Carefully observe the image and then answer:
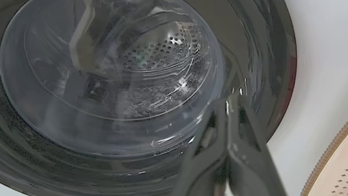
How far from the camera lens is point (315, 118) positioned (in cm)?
50.7

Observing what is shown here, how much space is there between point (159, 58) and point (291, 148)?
0.945ft

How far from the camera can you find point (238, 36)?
391mm

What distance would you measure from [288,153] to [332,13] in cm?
27.6

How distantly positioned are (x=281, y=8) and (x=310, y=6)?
54mm

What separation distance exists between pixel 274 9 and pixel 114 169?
360 mm

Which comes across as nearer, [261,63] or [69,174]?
[261,63]

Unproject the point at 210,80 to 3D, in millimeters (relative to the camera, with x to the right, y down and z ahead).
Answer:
(55, -25, 470)

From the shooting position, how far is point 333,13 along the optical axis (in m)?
0.38

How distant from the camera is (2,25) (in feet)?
1.27

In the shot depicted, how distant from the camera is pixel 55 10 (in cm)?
39.7

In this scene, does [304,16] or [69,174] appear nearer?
[304,16]

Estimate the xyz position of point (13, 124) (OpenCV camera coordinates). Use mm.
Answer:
(-218, 35, 478)

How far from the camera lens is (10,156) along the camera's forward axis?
49.5cm

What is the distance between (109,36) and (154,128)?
171 mm

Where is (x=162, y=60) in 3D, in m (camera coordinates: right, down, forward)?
(-0.016, -0.054, 0.465)

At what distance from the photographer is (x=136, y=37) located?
442 mm

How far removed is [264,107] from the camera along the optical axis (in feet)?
1.50

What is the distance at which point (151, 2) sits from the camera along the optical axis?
0.40 metres

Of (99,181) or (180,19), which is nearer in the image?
(180,19)

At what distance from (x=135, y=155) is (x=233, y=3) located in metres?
0.30
